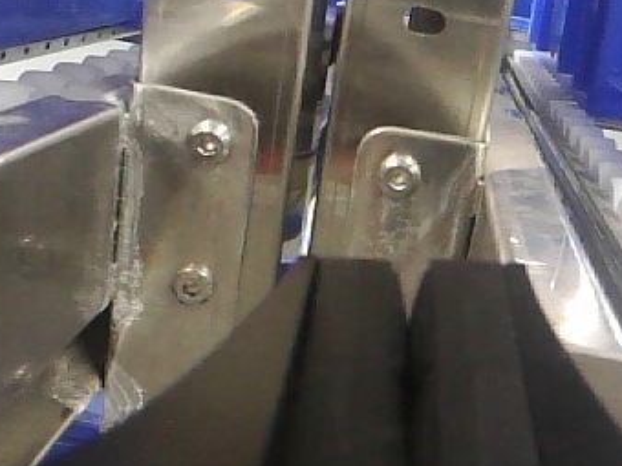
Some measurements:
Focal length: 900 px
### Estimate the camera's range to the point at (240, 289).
278 mm

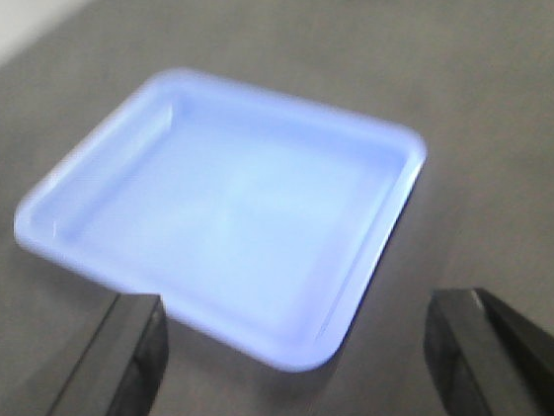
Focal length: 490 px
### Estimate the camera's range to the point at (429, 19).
652 mm

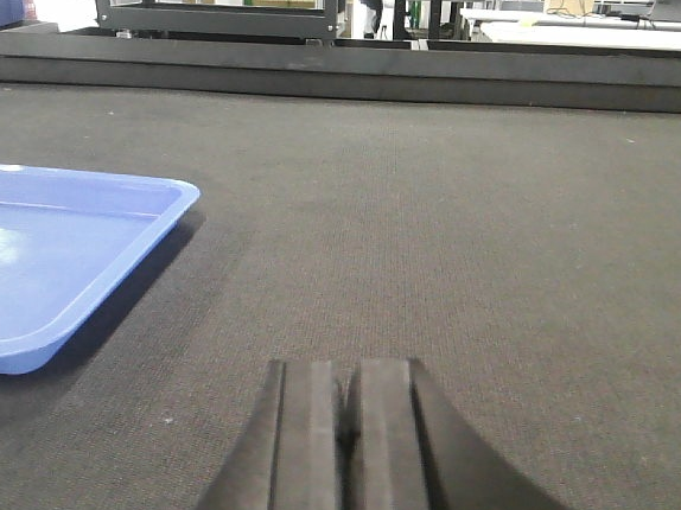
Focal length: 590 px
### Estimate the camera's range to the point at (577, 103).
913 mm

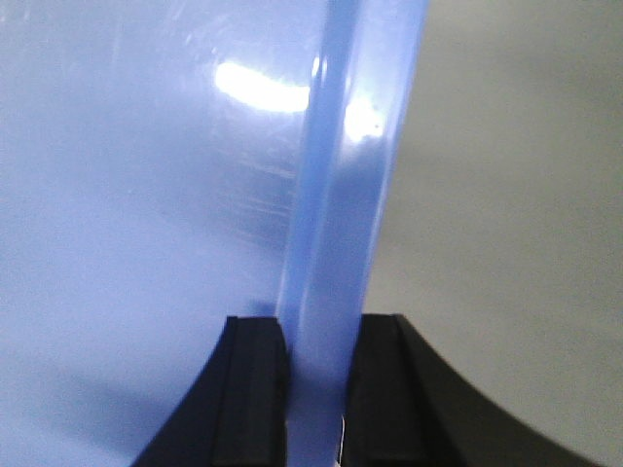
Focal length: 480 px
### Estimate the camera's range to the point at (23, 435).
181 mm

